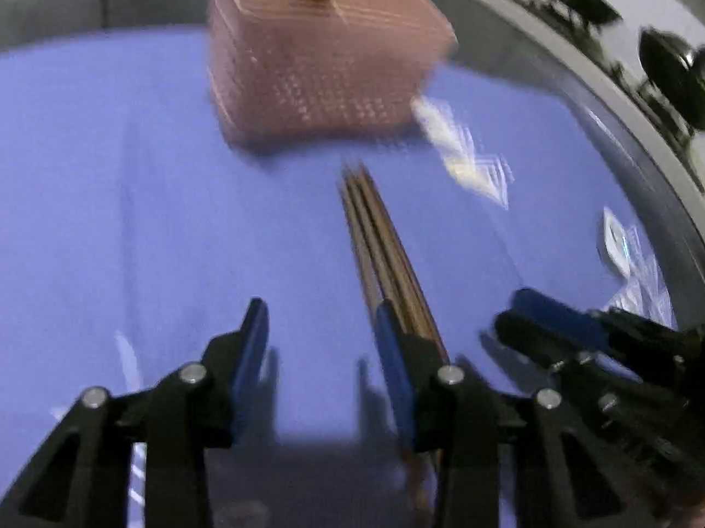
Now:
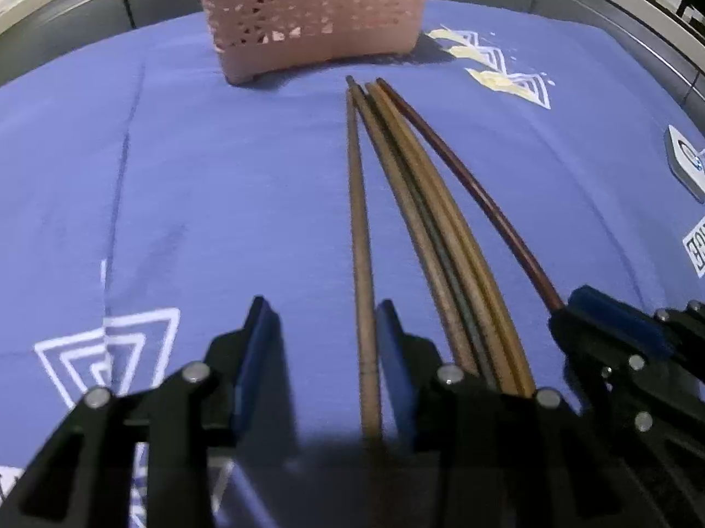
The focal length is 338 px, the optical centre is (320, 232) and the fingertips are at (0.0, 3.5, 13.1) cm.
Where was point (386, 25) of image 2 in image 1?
[381, 110]
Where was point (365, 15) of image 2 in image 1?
[366, 101]
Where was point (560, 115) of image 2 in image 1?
[515, 206]
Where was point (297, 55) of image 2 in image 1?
[298, 129]
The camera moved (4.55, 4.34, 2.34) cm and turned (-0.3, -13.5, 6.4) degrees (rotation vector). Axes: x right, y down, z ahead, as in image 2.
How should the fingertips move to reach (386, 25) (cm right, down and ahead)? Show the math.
Same point in image 1: (381, 110)
Lens distortion: too large to triangulate
Estimated depth: about 20.5 cm
Right of the camera: about 4.7 cm
Down from the camera: about -14.7 cm
From the fingertips = (right, down, depth) - fingertips = (4.7, -14.7, 20.5) - (0.0, 3.5, 13.1) = (4.7, -18.2, 7.4) cm
Between the fingers? no
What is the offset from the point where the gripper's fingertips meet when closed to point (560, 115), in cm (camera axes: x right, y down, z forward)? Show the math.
Same point in image 1: (515, 206)
Lens distortion: too large to triangulate
Estimated depth: about 19.9 cm
Right of the camera: about 18.4 cm
Down from the camera: about -9.0 cm
From the fingertips = (right, down, depth) - fingertips = (18.4, -9.0, 19.9) - (0.0, 3.5, 13.1) = (18.4, -12.5, 6.8) cm
Between the fingers? no
